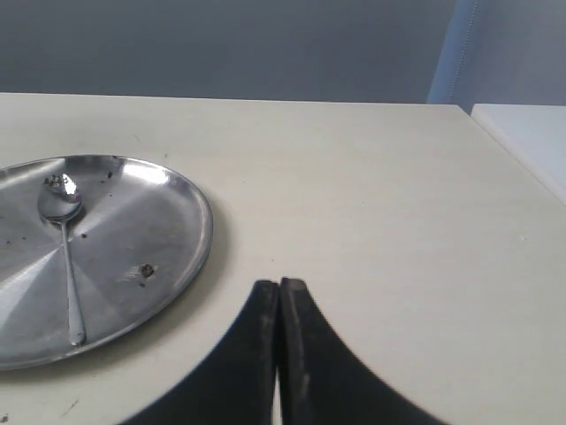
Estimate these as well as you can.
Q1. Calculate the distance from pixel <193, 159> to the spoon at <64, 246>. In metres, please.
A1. 0.187 metres

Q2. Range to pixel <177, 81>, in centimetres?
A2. 84.4 centimetres

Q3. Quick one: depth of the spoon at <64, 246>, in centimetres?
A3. 38.3 centimetres

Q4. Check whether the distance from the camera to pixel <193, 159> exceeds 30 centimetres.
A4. Yes

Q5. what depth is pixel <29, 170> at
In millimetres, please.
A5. 459 millimetres

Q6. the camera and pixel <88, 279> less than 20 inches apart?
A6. Yes

